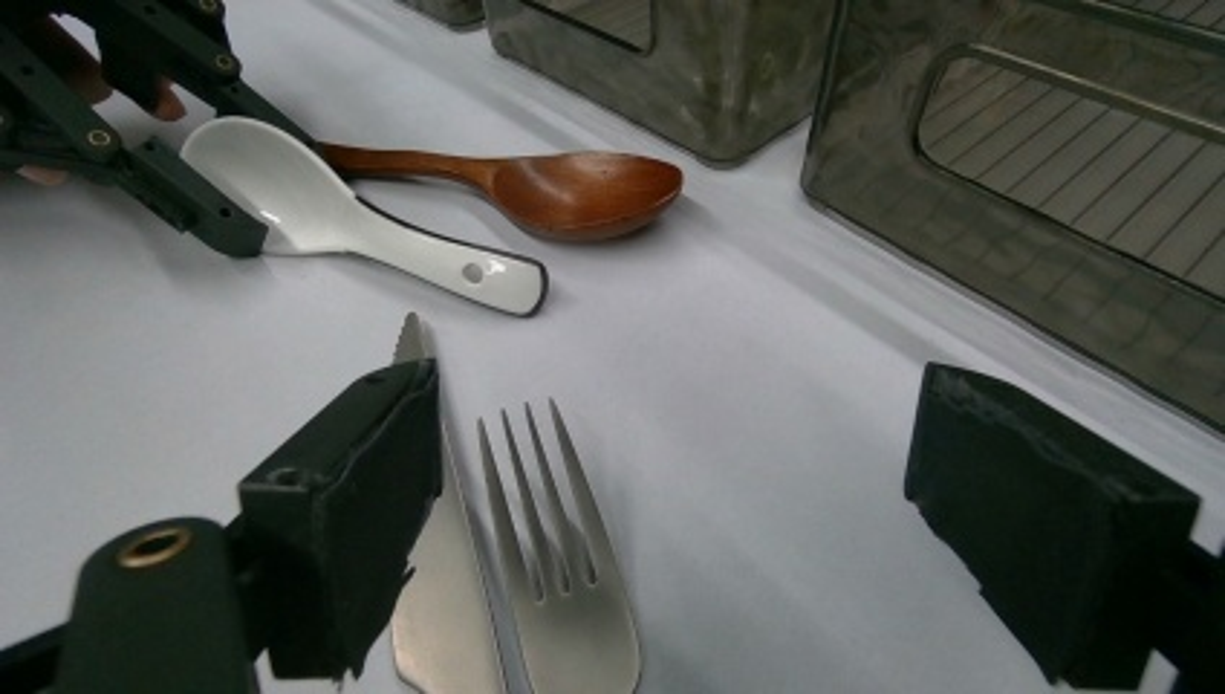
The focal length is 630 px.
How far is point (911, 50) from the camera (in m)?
0.151
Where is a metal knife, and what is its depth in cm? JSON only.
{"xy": [449, 657], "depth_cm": 12.5}
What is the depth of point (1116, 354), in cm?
15.1
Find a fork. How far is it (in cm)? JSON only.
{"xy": [567, 594], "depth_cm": 13.2}
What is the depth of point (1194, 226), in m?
0.183
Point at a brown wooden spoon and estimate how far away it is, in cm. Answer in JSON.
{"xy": [579, 195], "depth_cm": 19.8}
